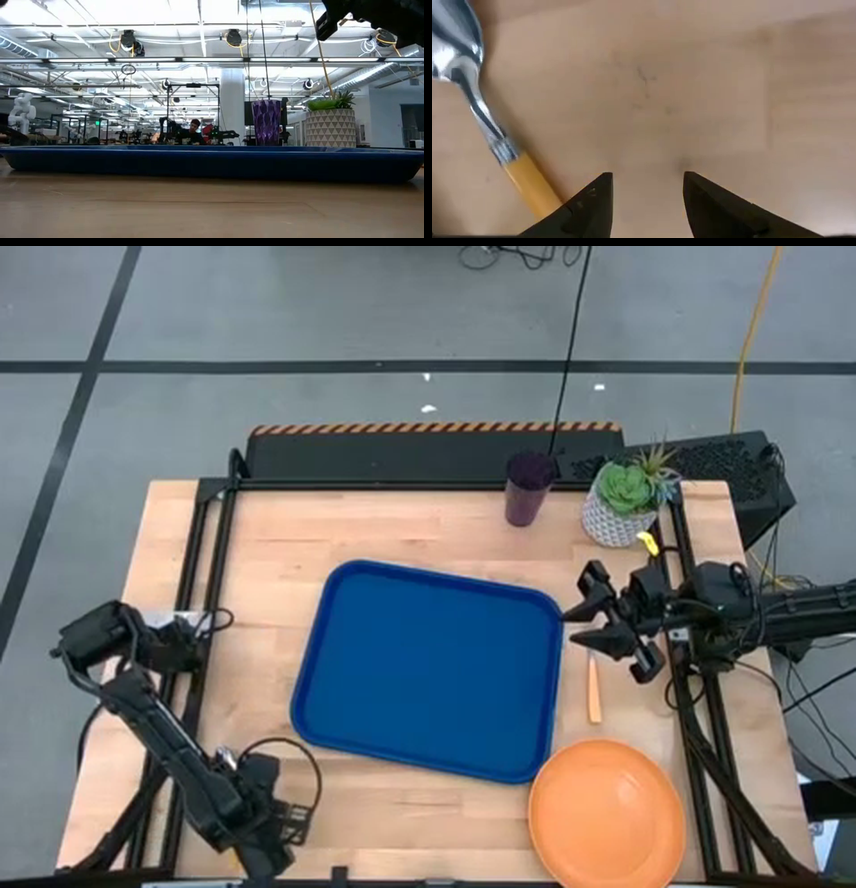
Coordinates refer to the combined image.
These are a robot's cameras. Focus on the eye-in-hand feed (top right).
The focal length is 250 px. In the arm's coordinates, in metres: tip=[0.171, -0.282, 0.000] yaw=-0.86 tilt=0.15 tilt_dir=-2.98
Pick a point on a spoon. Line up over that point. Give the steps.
Spoon: pixel (467, 76)
Where the gripper would land: (645, 181)
Gap right in the image ≈ -0.071 m
Gap up in the image ≈ 0.046 m
Image right, in the arm's axes = (cos(yaw), sin(yaw)) = (cos(-0.86), sin(-0.86)) = (0.652, -0.758)
Image up, in the arm's axes = (-sin(yaw), cos(yaw)) = (0.758, 0.652)
Move = gap right × image right + gap up × image up = -0.071 × (0.652, -0.758) + 0.046 × (0.758, 0.652) = (-0.011, 0.084) m
Target = tip + move = (0.171, -0.282) + (-0.011, 0.084) = (0.160, -0.198) m
Length of the move = √((-0.011)² + 0.084²) = 0.085 m
Already lined up (within 0.02 m)? 0.085 ≥ 0.02, so no
